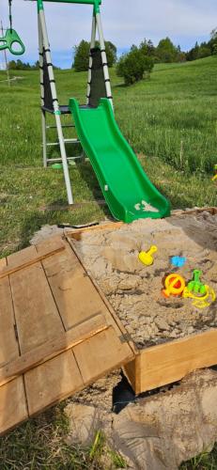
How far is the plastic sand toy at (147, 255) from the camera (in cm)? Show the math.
Endpoints: (150, 246), (150, 265)
Real span ~ 14.3 cm
Span in the image = 265 - 246 = 19 px
Focal length ~ 370 px
Distance = focal length * real span / span in the image = 370 * 14.3 / 19 = 278.5 cm
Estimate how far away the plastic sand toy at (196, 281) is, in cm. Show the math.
Endpoints: (196, 269), (196, 294)
Real span ~ 16.1 cm
Span in the image = 294 - 269 = 25 px
Distance = focal length * real span / span in the image = 370 * 16.1 / 25 = 238.3 cm
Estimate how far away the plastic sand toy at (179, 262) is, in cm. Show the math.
Endpoints: (170, 261), (186, 261)
Real span ~ 11.7 cm
Span in the image = 186 - 170 = 16 px
Distance = focal length * real span / span in the image = 370 * 11.7 / 16 = 270.6 cm
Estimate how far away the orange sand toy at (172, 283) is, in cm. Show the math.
Endpoints: (173, 273), (173, 296)
Real span ~ 15.2 cm
Span in the image = 296 - 273 = 23 px
Distance = focal length * real span / span in the image = 370 * 15.2 / 23 = 244.5 cm
